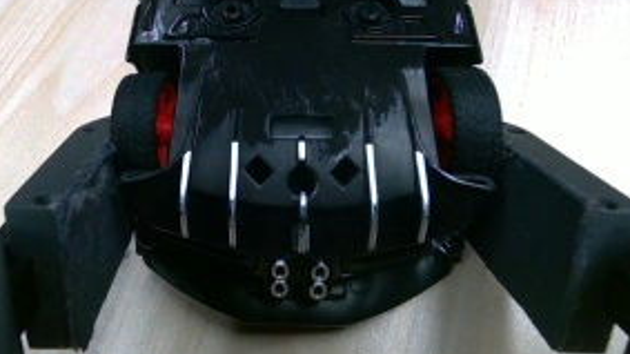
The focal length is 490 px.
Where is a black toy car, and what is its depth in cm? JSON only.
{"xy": [308, 125], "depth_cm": 7.4}
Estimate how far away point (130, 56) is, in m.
0.09
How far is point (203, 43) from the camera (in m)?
0.08
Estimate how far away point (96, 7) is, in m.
0.15
